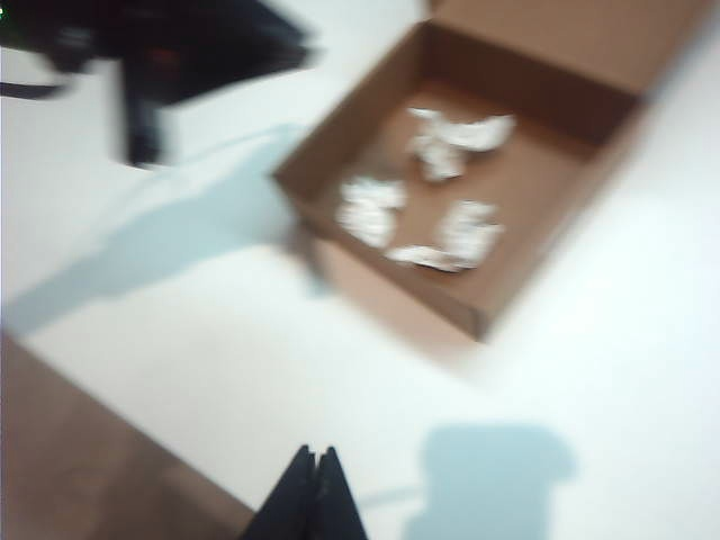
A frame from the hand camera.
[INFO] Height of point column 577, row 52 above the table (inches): 2.4
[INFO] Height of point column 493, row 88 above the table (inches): 0.6
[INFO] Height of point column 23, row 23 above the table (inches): 10.3
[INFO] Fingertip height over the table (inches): 10.0
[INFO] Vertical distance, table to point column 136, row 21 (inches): 9.7
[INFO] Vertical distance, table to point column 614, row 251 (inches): 0.0
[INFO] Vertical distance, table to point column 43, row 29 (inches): 10.1
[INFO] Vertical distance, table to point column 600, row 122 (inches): 0.9
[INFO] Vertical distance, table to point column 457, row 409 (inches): 0.0
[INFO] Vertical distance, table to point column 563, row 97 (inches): 1.3
